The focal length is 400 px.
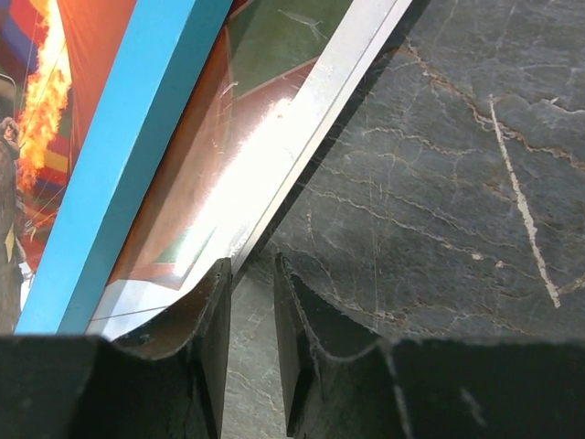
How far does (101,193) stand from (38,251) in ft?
0.239

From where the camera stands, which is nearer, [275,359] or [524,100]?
[524,100]

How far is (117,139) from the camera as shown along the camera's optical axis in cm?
13.2

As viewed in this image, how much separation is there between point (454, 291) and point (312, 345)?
8.5 cm

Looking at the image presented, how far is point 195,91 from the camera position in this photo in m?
0.146

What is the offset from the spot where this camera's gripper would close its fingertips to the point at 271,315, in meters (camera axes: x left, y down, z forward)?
(-0.006, 0.021, 0.010)

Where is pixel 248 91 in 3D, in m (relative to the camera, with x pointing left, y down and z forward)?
(0.016, -0.047, 0.144)

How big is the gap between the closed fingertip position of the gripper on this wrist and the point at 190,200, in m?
0.036

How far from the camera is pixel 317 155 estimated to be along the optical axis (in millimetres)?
144

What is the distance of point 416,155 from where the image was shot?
0.135 m

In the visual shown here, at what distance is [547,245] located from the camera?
0.130 meters

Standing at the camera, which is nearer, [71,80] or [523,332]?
[523,332]

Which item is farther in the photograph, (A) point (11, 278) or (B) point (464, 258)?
(A) point (11, 278)

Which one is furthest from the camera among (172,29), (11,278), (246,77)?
(11,278)

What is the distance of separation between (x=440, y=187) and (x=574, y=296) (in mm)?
52

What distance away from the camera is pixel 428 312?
0.142 meters

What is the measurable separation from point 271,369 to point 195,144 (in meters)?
0.096

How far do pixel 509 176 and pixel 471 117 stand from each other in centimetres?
2.2

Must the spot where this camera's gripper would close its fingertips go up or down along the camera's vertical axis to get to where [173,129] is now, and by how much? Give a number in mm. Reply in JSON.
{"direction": "up", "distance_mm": 51}

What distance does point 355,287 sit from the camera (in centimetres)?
14.8

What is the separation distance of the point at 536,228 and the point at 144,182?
13.6 centimetres

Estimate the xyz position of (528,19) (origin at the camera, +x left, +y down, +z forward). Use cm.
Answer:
(-6.9, -5.9, 12.2)

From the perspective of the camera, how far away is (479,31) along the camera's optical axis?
0.411 ft

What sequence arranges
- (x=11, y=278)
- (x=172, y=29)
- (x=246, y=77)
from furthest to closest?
1. (x=11, y=278)
2. (x=246, y=77)
3. (x=172, y=29)

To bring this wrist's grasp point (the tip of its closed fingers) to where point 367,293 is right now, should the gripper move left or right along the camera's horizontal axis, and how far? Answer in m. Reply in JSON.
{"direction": "right", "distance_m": 0.042}

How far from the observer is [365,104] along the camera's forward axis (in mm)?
137

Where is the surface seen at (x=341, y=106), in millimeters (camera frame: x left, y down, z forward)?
(-16, -38, 137)
